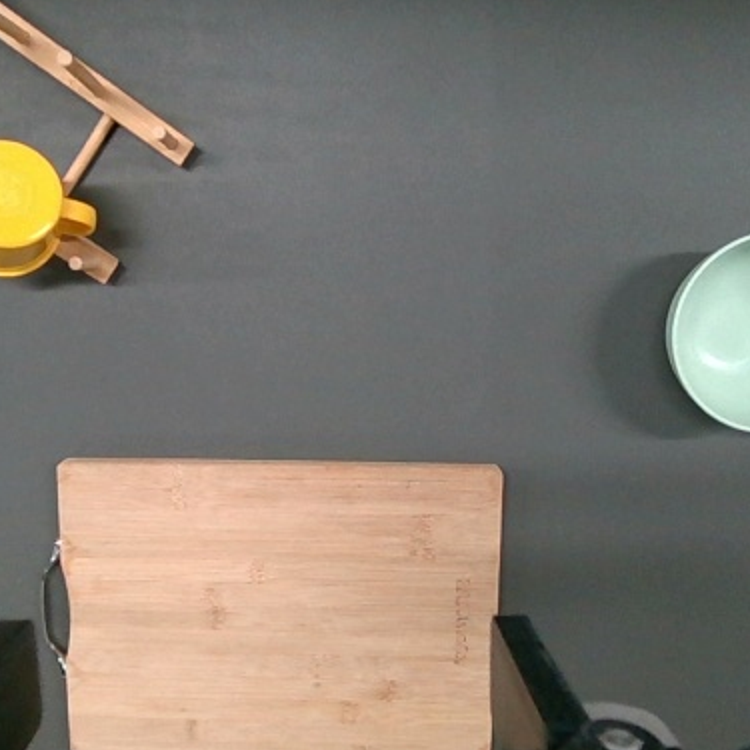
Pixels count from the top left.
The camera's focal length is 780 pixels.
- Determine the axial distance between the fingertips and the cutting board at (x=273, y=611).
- about 16.2 inches
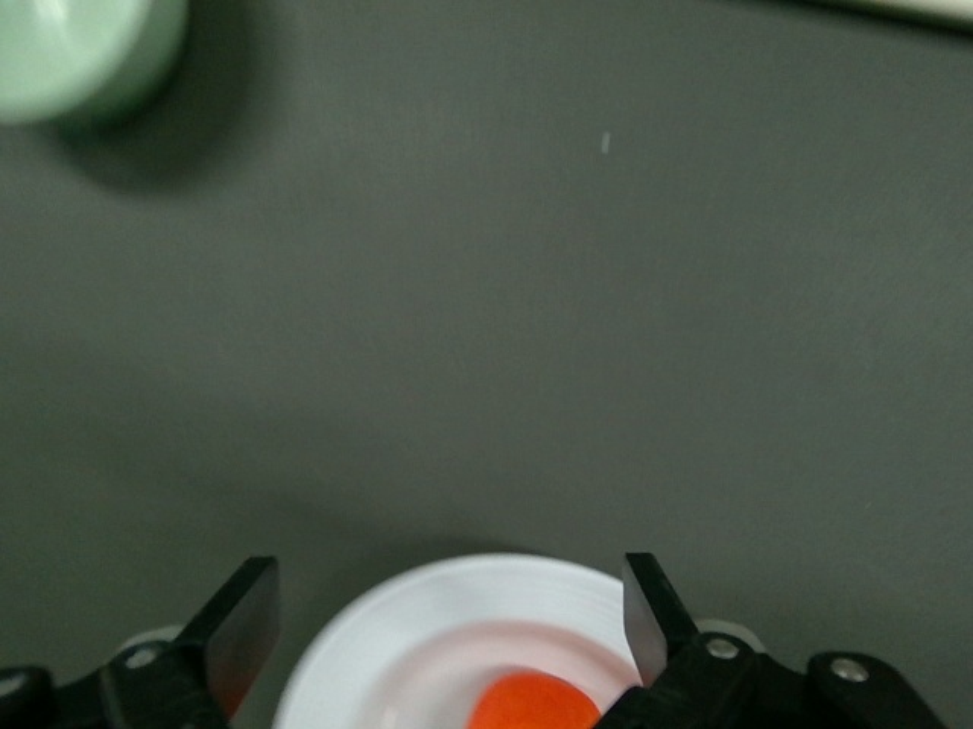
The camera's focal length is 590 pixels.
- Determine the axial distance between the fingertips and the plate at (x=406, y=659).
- about 3.6 inches
